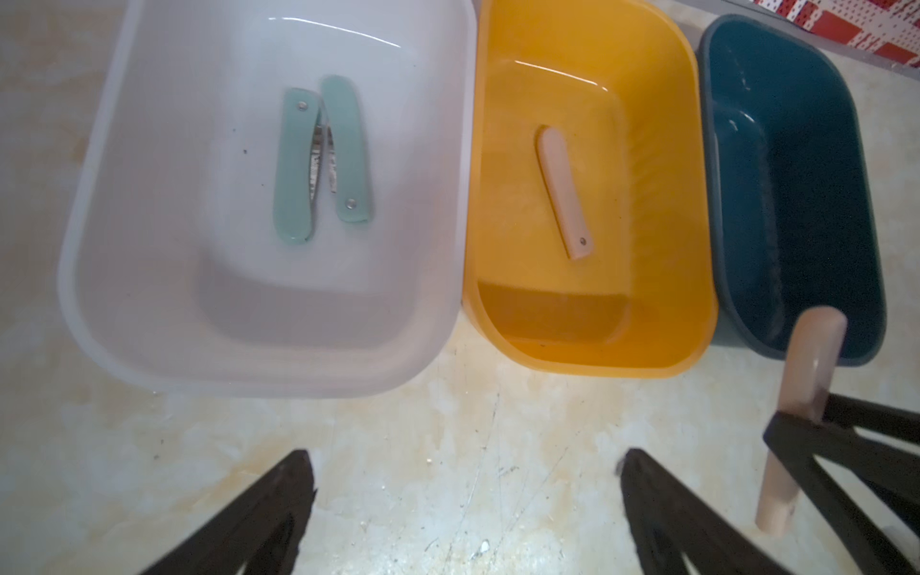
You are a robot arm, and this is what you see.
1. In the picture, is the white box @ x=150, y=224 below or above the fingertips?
above
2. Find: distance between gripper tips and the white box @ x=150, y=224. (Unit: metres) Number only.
0.177
